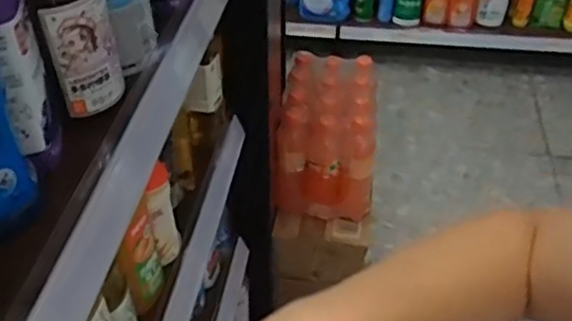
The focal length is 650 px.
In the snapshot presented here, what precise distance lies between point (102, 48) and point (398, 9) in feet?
7.220

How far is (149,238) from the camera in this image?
733mm

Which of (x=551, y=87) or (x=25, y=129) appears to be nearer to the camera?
(x=25, y=129)

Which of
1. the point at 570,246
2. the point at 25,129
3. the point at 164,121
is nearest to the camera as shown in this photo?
the point at 570,246

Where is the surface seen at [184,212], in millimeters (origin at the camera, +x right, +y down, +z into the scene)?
(-137, 70, 872)

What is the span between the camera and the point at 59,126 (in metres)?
0.500

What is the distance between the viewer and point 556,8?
2306mm

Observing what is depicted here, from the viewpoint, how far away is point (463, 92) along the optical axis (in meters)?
2.478

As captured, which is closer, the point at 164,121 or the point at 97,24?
the point at 97,24

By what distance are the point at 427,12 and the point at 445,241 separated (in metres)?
2.167

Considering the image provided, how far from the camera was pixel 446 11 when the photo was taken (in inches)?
95.59

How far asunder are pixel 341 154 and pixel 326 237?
0.207 metres

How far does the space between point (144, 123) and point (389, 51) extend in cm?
206.0

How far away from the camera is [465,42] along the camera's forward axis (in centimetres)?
246.1

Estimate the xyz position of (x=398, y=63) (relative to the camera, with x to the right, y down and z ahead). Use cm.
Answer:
(42.5, -36.8, 252.9)

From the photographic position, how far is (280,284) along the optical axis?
55.74 inches

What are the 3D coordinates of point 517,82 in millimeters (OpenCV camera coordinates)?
(833, -284, 2449)

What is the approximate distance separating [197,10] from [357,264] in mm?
788

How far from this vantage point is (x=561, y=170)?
205.6 cm

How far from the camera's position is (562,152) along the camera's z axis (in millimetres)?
2243

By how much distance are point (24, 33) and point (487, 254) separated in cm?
33.0

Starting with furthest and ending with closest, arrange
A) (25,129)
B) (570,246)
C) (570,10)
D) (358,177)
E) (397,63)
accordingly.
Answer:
(397,63) > (570,10) > (358,177) > (25,129) > (570,246)

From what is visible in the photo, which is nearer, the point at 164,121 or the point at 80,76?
the point at 80,76
